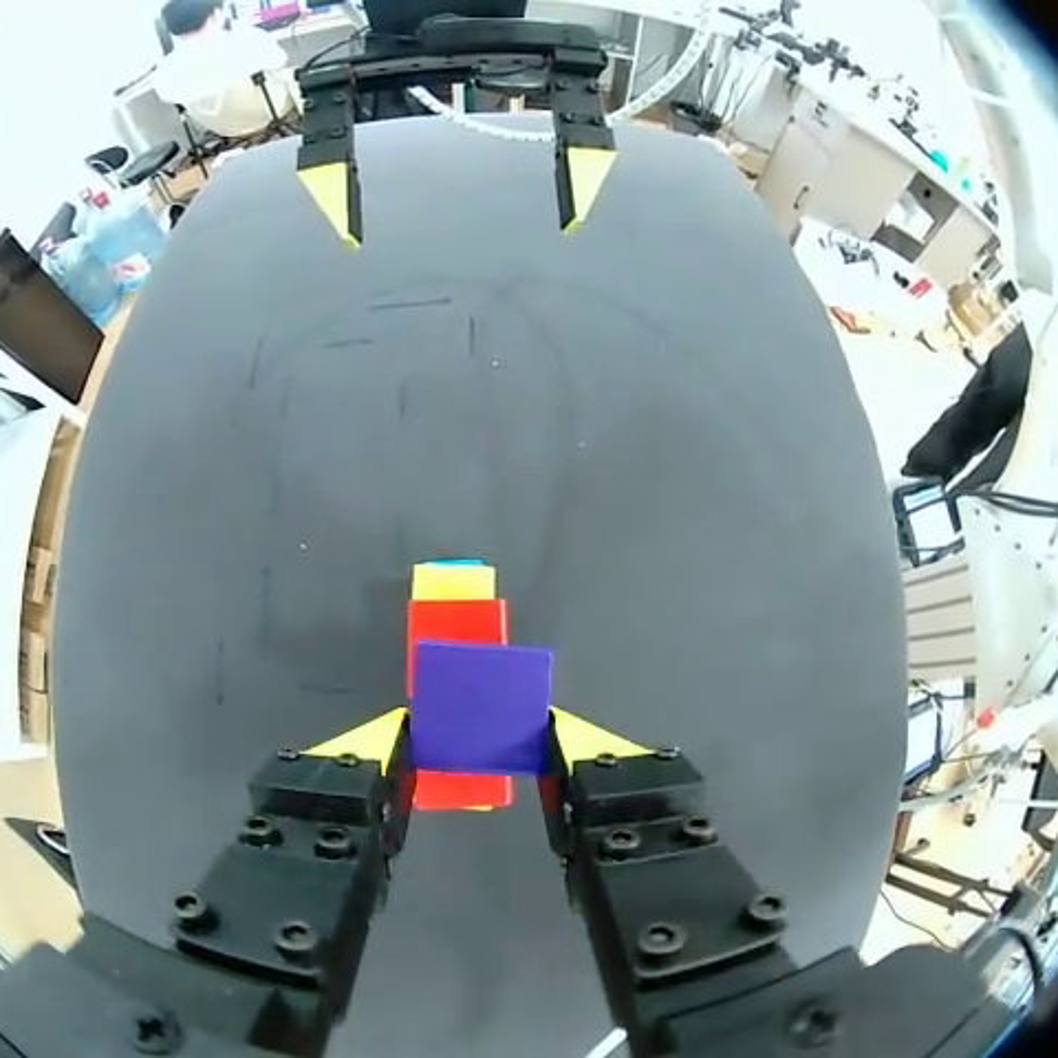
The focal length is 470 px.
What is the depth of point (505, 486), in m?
0.276
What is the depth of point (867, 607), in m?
0.250
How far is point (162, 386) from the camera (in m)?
0.303
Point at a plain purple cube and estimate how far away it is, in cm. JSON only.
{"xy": [481, 706], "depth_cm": 9.2}
